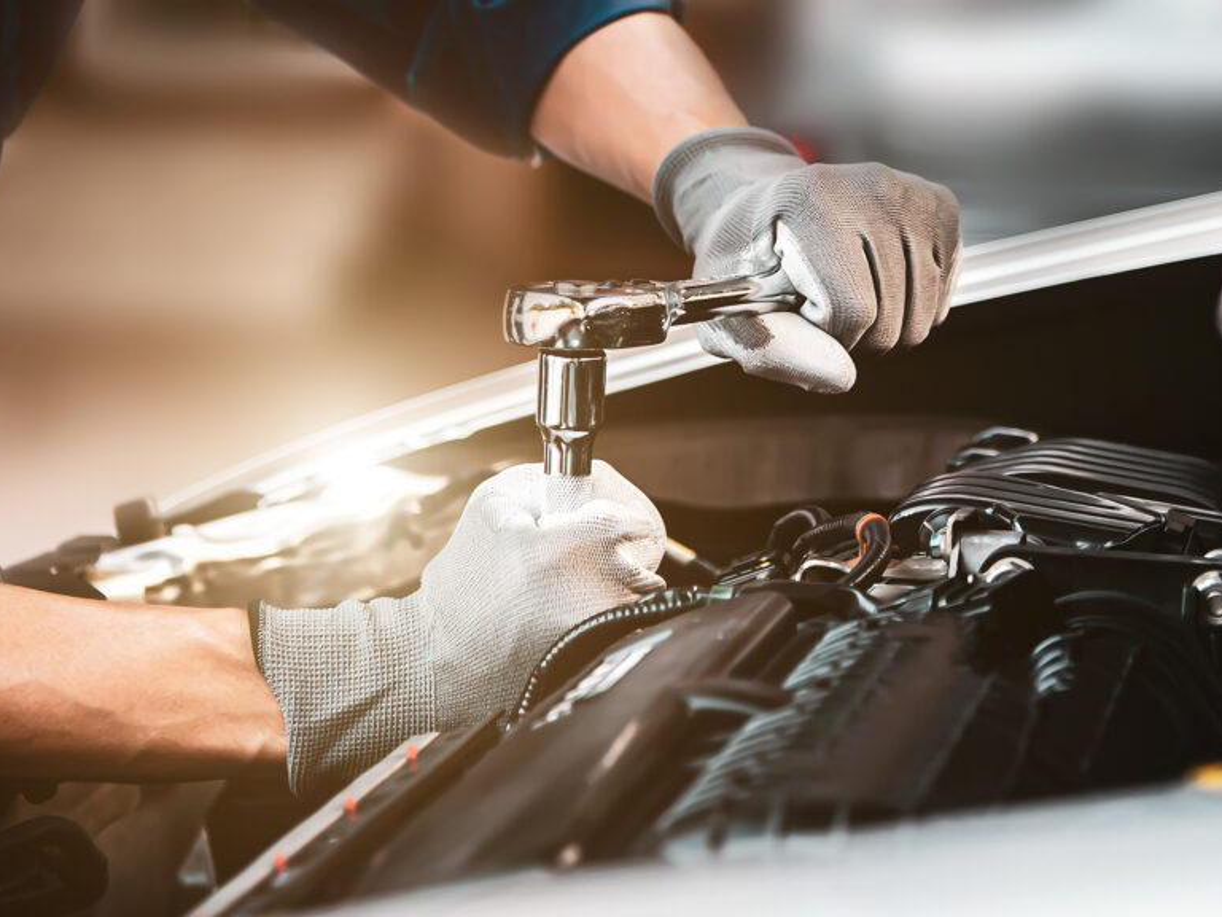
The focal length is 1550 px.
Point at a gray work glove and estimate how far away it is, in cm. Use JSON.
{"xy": [455, 623], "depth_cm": 66.2}
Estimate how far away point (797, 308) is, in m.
0.72
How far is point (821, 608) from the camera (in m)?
0.56
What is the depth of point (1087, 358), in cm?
87.1
